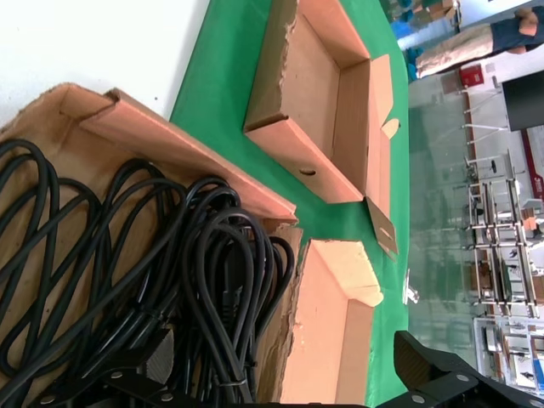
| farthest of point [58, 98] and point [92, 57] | point [92, 57] |
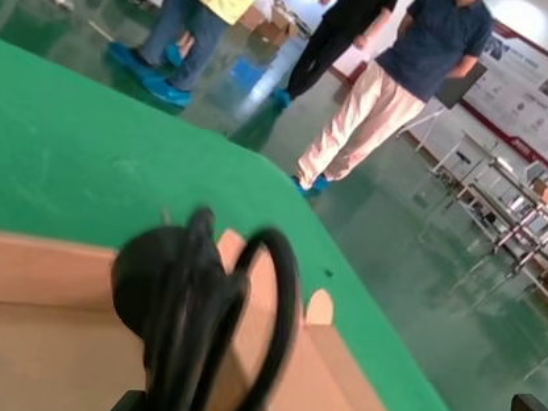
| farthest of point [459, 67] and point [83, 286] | point [459, 67] |
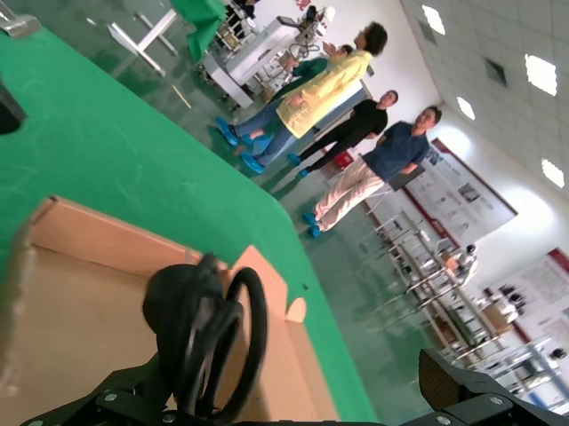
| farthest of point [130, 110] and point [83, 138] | point [130, 110] |
